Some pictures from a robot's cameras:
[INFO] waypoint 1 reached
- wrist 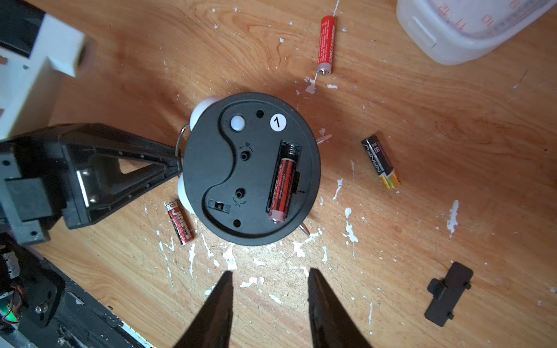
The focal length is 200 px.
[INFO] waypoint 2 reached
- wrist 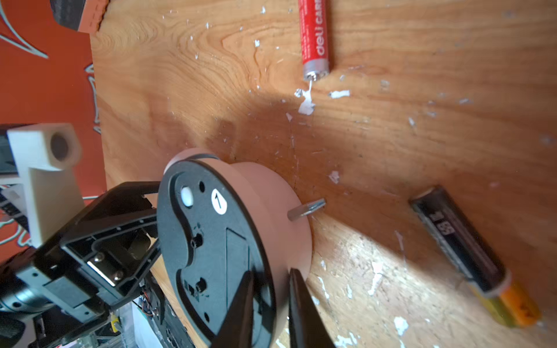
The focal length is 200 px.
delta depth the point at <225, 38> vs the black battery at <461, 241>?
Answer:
Around 3.3 inches.
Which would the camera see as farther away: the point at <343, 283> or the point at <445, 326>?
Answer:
The point at <343, 283>.
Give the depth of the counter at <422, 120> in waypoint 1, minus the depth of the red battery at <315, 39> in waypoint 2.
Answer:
3.3 inches.
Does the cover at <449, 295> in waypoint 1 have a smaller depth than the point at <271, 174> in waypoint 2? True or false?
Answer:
False.
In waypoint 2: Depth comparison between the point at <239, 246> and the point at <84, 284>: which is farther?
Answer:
The point at <84, 284>.
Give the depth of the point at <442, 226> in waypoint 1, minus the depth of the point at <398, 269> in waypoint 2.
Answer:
3.1 inches.
